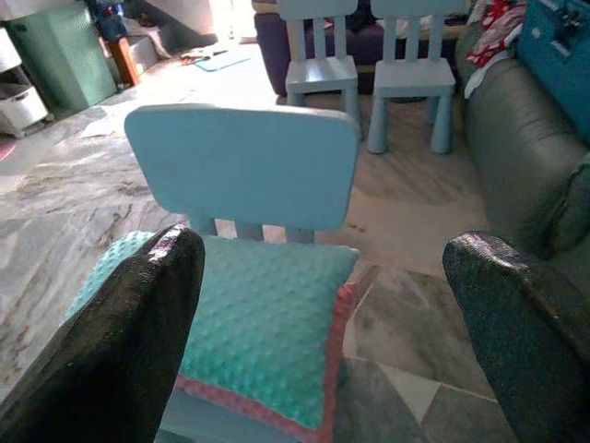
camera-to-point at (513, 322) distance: 7.3 centimeters
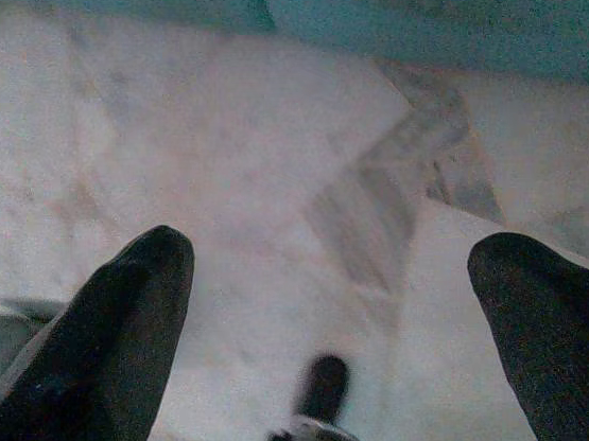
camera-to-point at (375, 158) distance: 66.4 centimeters
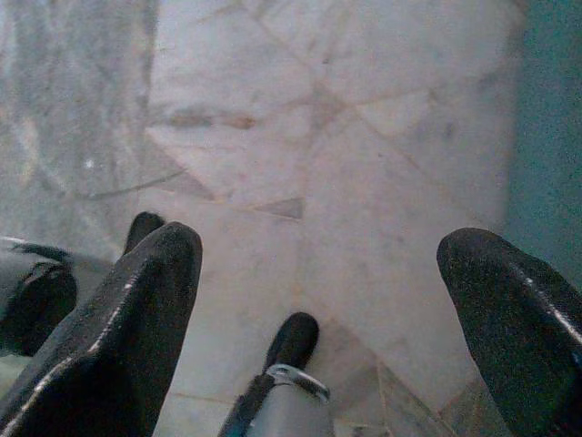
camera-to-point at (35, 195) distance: 70.5 centimeters
